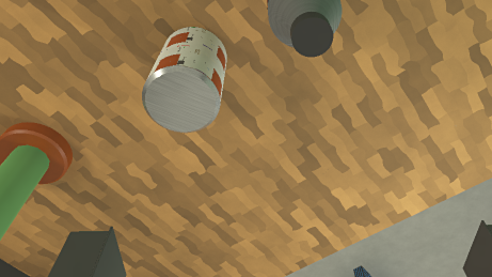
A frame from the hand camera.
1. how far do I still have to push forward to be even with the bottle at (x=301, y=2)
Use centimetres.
22.3 cm.
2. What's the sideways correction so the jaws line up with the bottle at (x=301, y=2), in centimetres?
2.1 cm right.
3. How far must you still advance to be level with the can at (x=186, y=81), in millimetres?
255 mm.
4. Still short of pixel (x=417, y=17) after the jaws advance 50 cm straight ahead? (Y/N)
N.
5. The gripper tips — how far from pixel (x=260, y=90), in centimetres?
39.5 cm.
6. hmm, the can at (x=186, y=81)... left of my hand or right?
Left.
